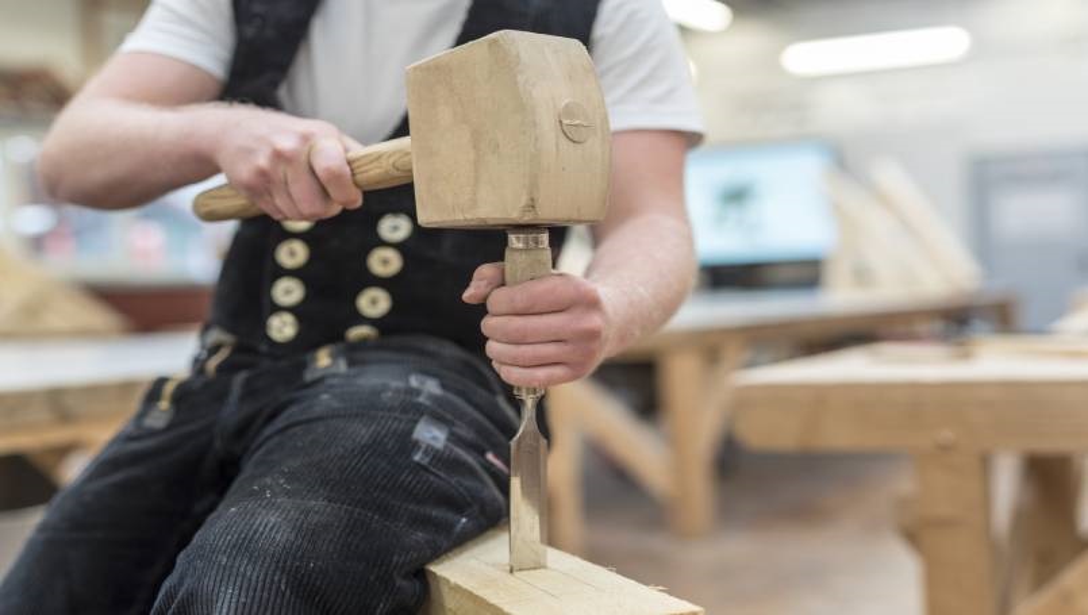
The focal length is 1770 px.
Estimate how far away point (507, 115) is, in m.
1.388
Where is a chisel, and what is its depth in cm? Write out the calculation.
Location: (527, 437)
Endpoints: (527, 229), (530, 569)
Span in the image = sqrt((530 - 527)^2 + (569 - 229)^2) = 340 px
Physical span ≈ 28.3 cm
Depth = focal length * physical span / span in the image = 1770 * 28.3 / 340 = 147.3 cm
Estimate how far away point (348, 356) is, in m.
1.621
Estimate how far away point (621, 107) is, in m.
1.676
